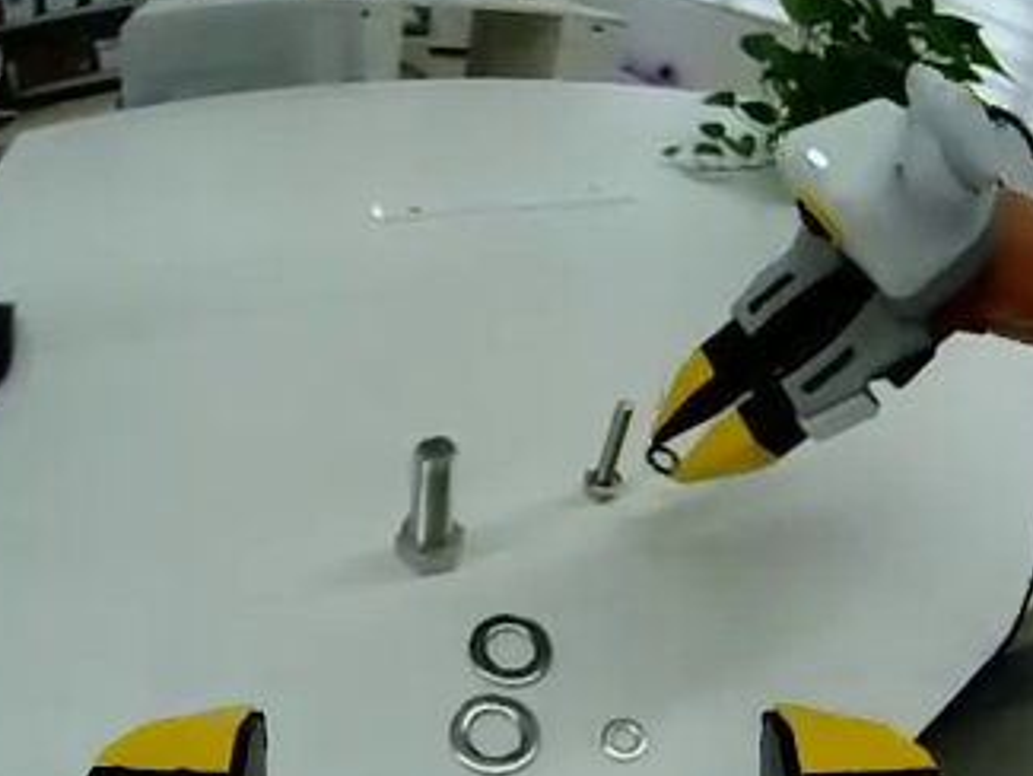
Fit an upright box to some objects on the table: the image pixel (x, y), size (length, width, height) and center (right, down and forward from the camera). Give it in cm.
- silver metal bolt: [430, 539], [2.6, 2.0, 6.7], [-3.8, 5.7, 29.8] cm

